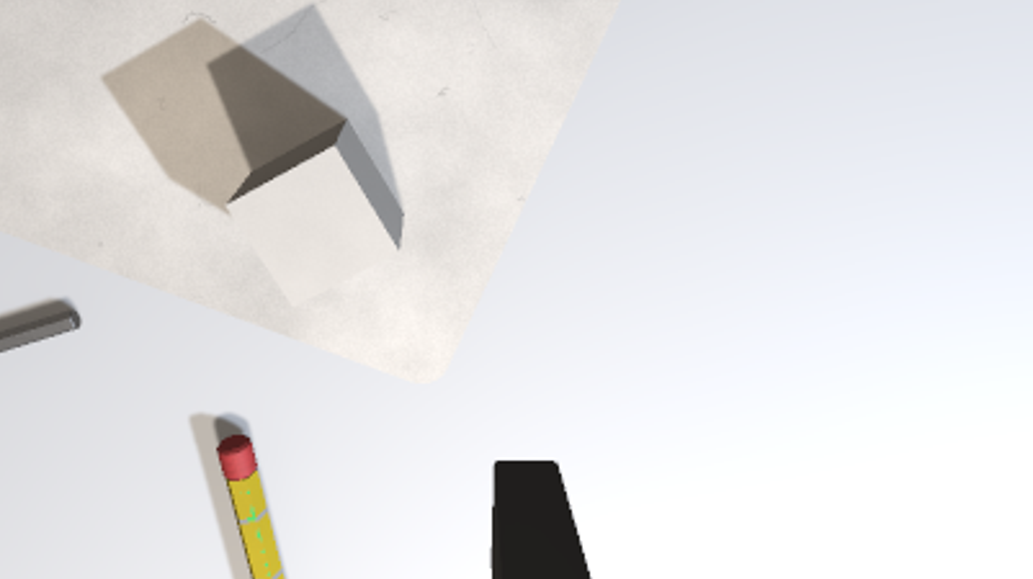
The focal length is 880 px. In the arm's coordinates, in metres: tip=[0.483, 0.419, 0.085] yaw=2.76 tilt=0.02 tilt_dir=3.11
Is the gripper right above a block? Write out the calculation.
Block: at (318, 214)
Where the gripper would land: (325, 255)
Error right in the picture ≈ -0.002 m
Error up in the picture ≈ 0.010 m
Picture right, in the arm's axes = (cos(yaw), sin(yaw)) = (cos(2.76), sin(2.76)) = (-0.928, 0.372)
Picture up, in the arm's axes = (-sin(yaw), cos(yaw)) = (-0.372, -0.928)
Move = error right · picture right + error up · picture up = -0.002 · (-0.928, 0.372) + 0.010 · (-0.372, -0.928) = (-0.002, -0.010) m
Target = tip + move = (0.483, 0.419) + (-0.002, -0.010) = (0.481, 0.409) m
Distance to move = √((-0.002)² + (-0.010)²) = 0.010 m
Lined up (within 0.02 m)? 0.010 < 0.02, so yes
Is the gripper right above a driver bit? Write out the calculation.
Driver bit: at (19, 335)
Where the gripper would land: (325, 255)
Error right in the picture ≈ -0.094 m
Error up in the picture ≈ -0.035 m
Picture right, in the arm's axes = (cos(yaw), sin(yaw)) = (cos(2.76), sin(2.76)) = (-0.928, 0.372)
Picture up, in the arm's axes = (-sin(yaw), cos(yaw)) = (-0.372, -0.928)
Move = error right · picture right + error up · picture up = -0.094 · (-0.928, 0.372) + (-0.035) · (-0.372, -0.928) = (0.100, -0.002) m
Target = tip + move = (0.483, 0.419) + (0.100, -0.002) = (0.583, 0.417) m
Distance to move = √(0.100² + (-0.002)²) = 0.100 m
Lined up (within 0.02 m)? 0.100 ≥ 0.02, so no
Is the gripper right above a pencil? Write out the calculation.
Pencil: at (264, 559)
Where the gripper would land: (325, 255)
Error right in the picture ≈ -0.026 m
Error up in the picture ≈ -0.112 m
Picture right, in the arm's axes = (cos(yaw), sin(yaw)) = (cos(2.76), sin(2.76)) = (-0.928, 0.372)
Picture up, in the arm's axes = (-sin(yaw), cos(yaw)) = (-0.372, -0.928)
Move = error right · picture right + error up · picture up = -0.026 · (-0.928, 0.372) + (-0.112) · (-0.372, -0.928) = (0.066, 0.094) m
Target = tip + move = (0.483, 0.419) + (0.066, 0.094) = (0.549, 0.513) m
Distance to move = √(0.066² + 0.094²) = 0.115 m
Lined up (within 0.02 m)? 0.115 ≥ 0.02, so no
